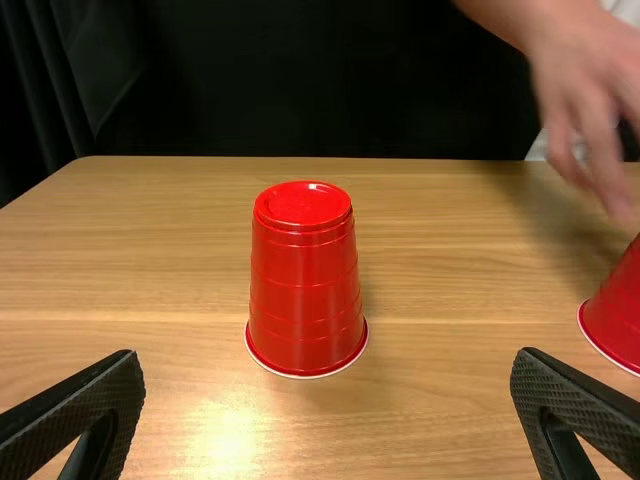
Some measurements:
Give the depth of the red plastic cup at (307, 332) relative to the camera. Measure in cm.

27cm

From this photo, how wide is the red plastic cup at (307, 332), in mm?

75mm

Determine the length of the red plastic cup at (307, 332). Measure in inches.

5in

